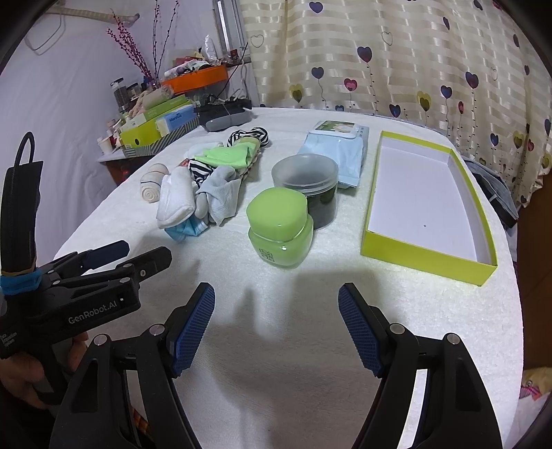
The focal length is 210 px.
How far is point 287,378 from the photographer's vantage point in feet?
0.426

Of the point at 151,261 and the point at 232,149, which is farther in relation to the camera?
the point at 232,149

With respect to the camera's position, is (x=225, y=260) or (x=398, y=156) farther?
(x=398, y=156)

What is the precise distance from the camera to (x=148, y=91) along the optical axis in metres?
0.787

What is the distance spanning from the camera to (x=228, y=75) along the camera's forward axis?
766 millimetres

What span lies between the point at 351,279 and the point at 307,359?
8.1 cm

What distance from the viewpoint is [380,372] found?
0.057m

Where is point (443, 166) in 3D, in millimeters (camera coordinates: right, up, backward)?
(308, 118, -283)

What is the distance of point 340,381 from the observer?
0.122 m

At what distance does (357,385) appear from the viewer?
0.116m

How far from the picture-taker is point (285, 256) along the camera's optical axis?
0.180 m

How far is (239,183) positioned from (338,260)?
0.161 metres

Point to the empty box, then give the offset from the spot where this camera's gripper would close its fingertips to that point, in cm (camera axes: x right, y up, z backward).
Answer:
(428, 193), offset (21.9, 9.1, -11.4)

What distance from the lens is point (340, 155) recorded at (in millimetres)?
237

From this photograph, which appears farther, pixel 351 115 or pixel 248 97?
pixel 248 97

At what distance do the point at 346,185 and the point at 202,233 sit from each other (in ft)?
0.604

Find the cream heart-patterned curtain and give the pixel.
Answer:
[396, 58]

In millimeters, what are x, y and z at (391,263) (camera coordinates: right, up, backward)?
(113, -31, -184)

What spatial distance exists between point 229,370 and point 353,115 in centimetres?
61.5
